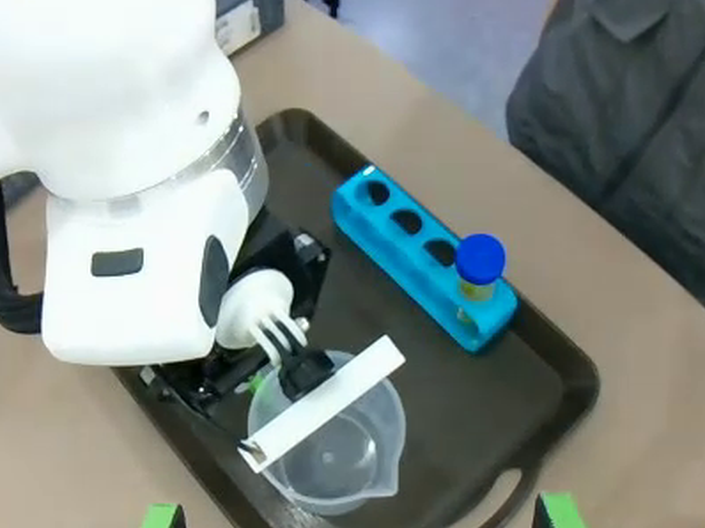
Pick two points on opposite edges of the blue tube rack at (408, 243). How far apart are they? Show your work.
Actual size ≈ 17.3 cm
Edge pixels: (345, 181), (500, 330)
Apparent size = √((500 - 345)² + (330 - 181)²) = 215 px
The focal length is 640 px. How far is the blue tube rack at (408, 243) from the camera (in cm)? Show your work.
Distance = focal length · actual size / apparent size = 640 · 17.3 / 215 = 51.5 cm
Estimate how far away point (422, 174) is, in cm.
58.9
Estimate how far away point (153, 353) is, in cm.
22.7
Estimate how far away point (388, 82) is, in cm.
63.6
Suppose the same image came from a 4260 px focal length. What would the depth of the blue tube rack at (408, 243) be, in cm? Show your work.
Distance = focal length · actual size / apparent size = 4260 · 17.3 / 215 = 342.8 cm
